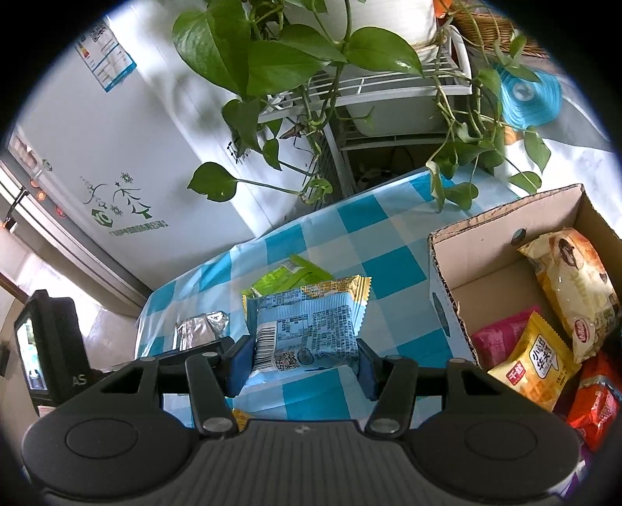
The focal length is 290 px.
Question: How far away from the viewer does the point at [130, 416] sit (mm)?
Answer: 52

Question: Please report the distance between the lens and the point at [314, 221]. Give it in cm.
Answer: 39.7

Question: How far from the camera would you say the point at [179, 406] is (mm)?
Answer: 279

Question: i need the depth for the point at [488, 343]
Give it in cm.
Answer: 18.4

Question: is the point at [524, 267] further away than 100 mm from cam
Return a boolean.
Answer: true

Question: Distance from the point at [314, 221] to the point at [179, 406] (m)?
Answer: 0.293

